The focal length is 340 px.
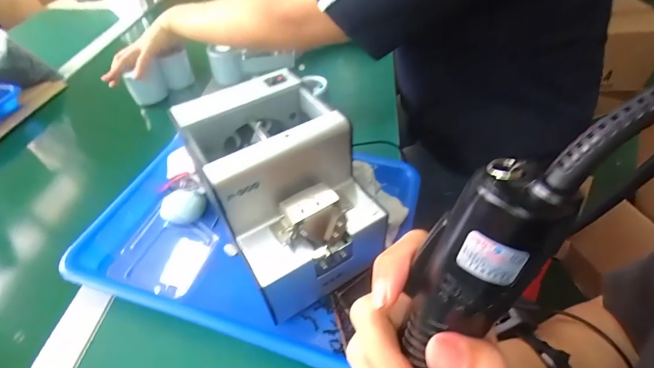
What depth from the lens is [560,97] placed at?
21.97 inches

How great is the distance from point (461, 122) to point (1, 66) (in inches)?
32.39

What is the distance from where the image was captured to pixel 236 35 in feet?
1.66

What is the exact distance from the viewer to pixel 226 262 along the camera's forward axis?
36.0cm

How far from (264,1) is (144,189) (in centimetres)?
28.0

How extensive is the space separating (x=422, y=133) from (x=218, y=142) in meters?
0.42

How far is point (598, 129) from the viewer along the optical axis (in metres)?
0.11

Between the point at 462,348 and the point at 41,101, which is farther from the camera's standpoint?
the point at 41,101

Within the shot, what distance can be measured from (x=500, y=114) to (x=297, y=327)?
0.49m

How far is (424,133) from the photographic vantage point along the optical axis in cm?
62.6

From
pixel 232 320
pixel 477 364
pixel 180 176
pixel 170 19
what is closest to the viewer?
pixel 477 364

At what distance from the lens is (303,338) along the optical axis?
0.30 m

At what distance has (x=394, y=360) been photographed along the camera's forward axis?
0.570 ft

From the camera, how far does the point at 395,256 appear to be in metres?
0.17

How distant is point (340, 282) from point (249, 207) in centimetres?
11.9

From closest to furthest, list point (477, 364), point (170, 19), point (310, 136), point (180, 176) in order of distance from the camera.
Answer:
point (477, 364) < point (310, 136) < point (180, 176) < point (170, 19)

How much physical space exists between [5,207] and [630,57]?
2.11 meters

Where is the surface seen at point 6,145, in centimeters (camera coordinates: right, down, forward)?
(-59.3, -7.2, 62.6)

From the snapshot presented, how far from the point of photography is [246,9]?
1.507 feet

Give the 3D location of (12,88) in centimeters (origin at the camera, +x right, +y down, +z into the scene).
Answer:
(-54.2, -16.4, 58.4)

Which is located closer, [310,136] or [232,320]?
[310,136]

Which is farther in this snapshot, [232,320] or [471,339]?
[232,320]

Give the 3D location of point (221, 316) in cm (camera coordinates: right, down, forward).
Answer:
(-9.5, 12.0, 30.6)
